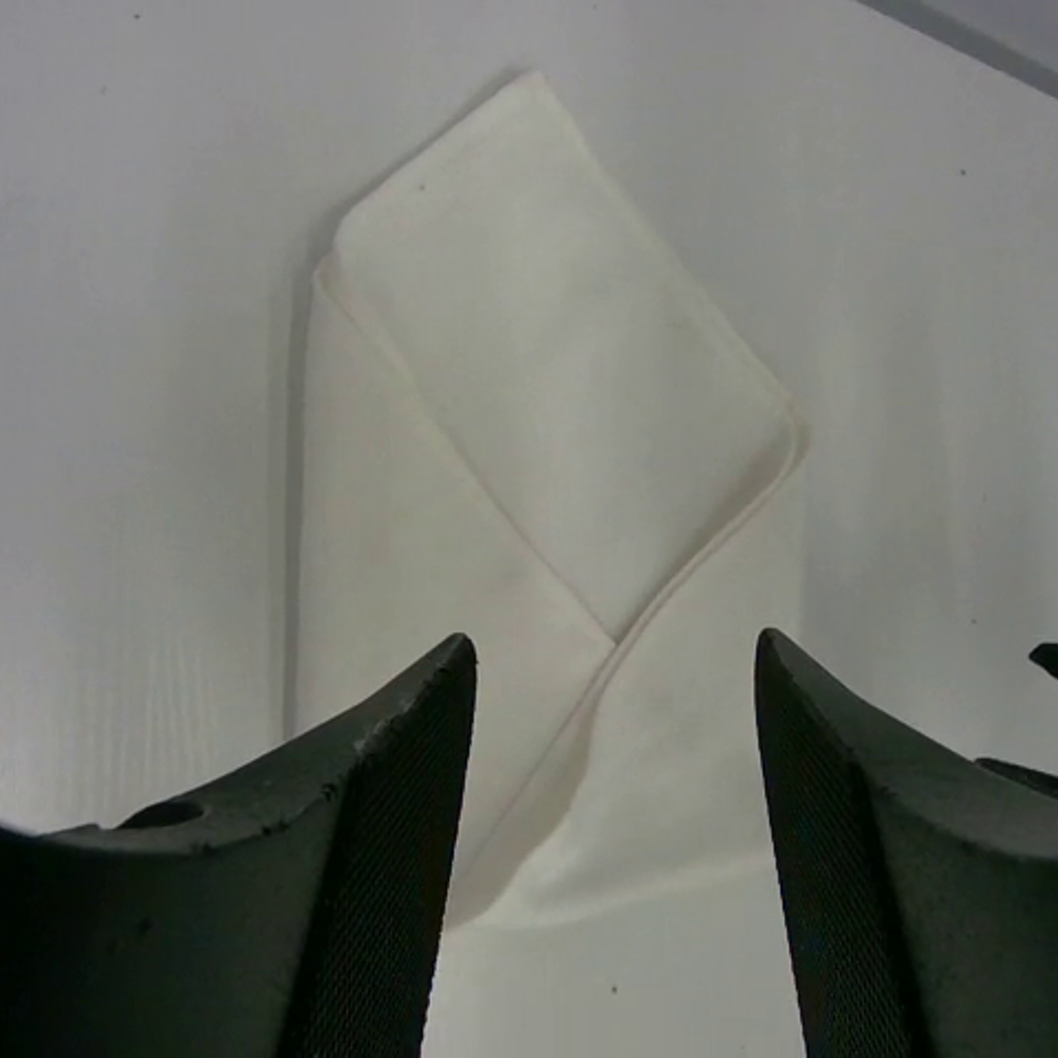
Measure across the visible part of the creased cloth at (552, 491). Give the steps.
Physical span ≈ 33.1 cm
Edges: (540, 922), (564, 114)
Span in the image = √((564 − 540)² + (922 − 114)²) = 808 px
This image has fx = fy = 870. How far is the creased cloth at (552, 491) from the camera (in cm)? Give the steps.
Depth = focal length × physical span / span in the image = 870 × 33.1 / 808 = 35.6 cm
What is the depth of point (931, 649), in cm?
48.1
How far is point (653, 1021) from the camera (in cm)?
37.2
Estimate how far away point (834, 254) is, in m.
0.450
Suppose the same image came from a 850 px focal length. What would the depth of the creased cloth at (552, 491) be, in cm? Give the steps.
Depth = focal length × physical span / span in the image = 850 × 33.1 / 808 = 34.8 cm
